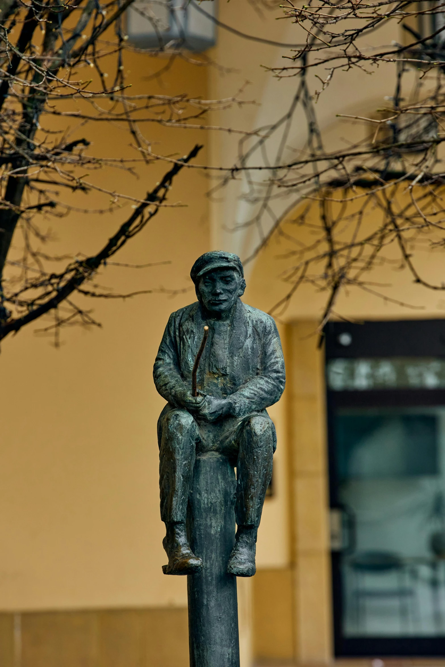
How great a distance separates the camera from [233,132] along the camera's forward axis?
12.5 meters

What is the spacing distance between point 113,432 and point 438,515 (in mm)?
5436

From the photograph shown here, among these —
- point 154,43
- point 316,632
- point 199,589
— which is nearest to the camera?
point 199,589

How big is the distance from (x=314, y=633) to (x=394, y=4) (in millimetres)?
6275

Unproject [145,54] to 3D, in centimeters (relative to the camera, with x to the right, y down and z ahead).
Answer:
(-56, -202, 1269)

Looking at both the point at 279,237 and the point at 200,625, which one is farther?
the point at 279,237

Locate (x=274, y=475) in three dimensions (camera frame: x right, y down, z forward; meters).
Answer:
(0.48, 1.33, 16.31)

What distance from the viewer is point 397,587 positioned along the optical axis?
668 inches

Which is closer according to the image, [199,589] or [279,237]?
[199,589]

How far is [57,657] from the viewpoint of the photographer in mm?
12320

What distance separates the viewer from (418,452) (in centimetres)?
1711

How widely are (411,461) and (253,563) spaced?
11.0m

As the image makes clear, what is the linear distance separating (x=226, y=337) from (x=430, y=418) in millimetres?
10801

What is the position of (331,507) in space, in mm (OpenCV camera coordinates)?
(1060, 1695, 17047)

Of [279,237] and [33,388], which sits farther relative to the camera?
[279,237]

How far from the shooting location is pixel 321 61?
287 inches

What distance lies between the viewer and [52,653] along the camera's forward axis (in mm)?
12305

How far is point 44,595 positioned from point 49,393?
142 centimetres

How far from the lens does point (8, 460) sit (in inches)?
488

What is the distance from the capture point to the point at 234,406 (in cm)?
630

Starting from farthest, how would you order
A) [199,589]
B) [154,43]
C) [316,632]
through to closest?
[316,632], [154,43], [199,589]

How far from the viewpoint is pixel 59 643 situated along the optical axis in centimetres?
1228

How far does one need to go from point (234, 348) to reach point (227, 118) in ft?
19.7
